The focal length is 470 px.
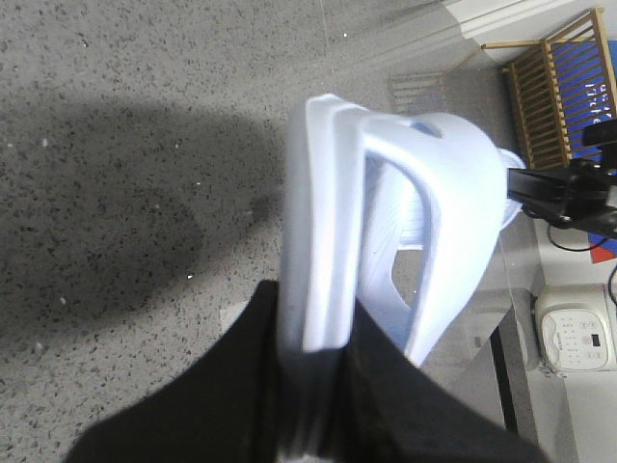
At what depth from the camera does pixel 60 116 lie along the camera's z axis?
22.7 cm

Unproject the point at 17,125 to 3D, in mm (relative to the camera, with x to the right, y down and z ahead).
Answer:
(-128, -37, 209)

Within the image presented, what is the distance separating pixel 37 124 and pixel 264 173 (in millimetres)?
168

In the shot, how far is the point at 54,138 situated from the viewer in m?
0.222

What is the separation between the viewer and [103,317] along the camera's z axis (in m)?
0.228

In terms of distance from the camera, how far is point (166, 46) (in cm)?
29.3

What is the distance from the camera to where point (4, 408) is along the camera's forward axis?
0.610ft

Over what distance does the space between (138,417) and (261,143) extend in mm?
312

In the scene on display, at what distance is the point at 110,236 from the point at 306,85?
0.255m

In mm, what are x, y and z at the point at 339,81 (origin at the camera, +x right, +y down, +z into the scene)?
(32, -136, 500)

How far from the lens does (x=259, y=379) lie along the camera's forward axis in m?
0.076

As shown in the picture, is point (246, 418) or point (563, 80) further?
point (563, 80)

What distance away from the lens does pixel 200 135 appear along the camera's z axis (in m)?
0.306

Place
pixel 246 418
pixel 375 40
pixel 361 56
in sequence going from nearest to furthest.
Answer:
1. pixel 246 418
2. pixel 361 56
3. pixel 375 40

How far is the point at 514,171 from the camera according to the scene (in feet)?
1.619

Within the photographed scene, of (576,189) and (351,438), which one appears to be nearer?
(351,438)

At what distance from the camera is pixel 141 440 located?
0.055 m

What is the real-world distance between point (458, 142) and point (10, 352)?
19.1 centimetres

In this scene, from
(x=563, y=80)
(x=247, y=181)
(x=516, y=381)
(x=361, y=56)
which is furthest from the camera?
(x=563, y=80)

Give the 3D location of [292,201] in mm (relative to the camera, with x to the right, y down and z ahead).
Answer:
(-4, -2, 103)

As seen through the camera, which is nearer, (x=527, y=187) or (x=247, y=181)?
(x=247, y=181)

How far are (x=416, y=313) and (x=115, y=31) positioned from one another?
224 mm

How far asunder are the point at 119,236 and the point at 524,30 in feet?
4.161
